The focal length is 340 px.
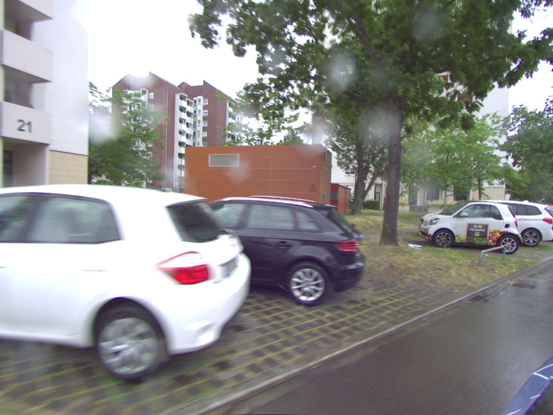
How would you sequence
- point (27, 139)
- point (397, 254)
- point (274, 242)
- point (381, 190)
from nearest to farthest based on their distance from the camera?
1. point (274, 242)
2. point (397, 254)
3. point (27, 139)
4. point (381, 190)

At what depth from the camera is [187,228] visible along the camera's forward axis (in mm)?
3539

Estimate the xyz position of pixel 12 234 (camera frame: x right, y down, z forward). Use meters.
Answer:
(-2.33, 0.23, 2.97)

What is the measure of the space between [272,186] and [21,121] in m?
10.9

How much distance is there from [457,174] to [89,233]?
2328 cm

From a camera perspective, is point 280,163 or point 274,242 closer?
point 274,242

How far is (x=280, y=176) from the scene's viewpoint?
16.8m

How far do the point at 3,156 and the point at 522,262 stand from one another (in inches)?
802

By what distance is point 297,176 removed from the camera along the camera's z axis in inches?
653

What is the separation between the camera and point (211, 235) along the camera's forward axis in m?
3.32

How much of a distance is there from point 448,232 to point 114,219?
10680 mm

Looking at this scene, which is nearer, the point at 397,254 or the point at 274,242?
the point at 274,242

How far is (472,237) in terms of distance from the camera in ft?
35.9

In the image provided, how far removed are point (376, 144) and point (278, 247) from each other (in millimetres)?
14428

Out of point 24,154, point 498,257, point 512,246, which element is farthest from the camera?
point 24,154

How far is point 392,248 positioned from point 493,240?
15.6ft

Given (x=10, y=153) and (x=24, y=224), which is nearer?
(x=24, y=224)

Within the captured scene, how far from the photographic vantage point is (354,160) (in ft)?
58.0

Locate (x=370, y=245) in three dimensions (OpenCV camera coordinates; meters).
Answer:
(2.35, 0.90, 8.63)

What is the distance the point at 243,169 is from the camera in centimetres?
1748

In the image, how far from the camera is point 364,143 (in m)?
16.9

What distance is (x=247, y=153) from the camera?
1739cm

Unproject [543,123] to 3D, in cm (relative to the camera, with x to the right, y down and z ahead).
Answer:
(2030, -611, 2648)
